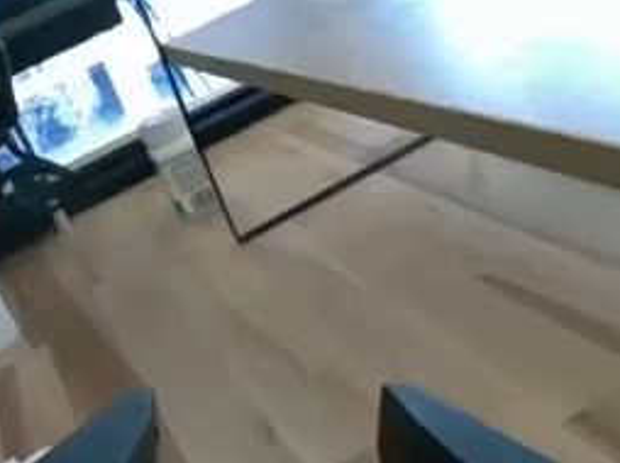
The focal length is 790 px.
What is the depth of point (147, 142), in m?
0.608
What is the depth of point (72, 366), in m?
0.505
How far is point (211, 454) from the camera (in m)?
0.383
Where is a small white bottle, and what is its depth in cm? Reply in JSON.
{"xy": [167, 137], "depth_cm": 60.6}
